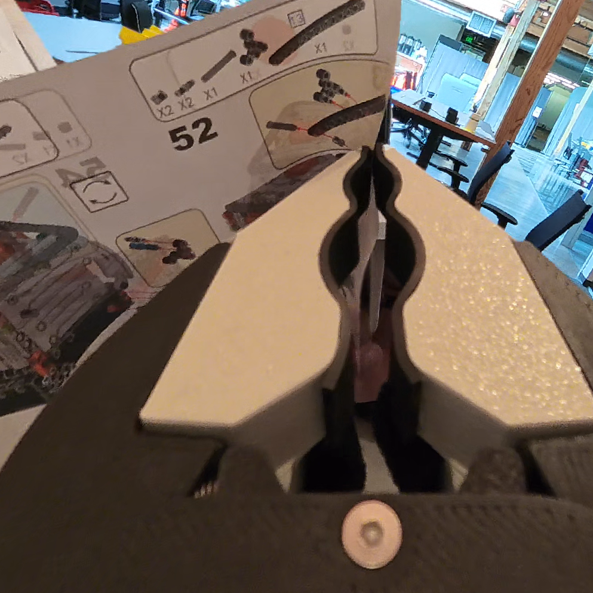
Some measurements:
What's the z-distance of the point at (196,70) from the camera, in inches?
4.8 in.
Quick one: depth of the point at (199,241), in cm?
15.3 cm.
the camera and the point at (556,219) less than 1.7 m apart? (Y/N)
N.
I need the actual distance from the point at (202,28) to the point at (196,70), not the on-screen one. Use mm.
11 mm.
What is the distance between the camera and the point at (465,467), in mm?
75 mm.
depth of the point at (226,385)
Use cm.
7.4 cm.
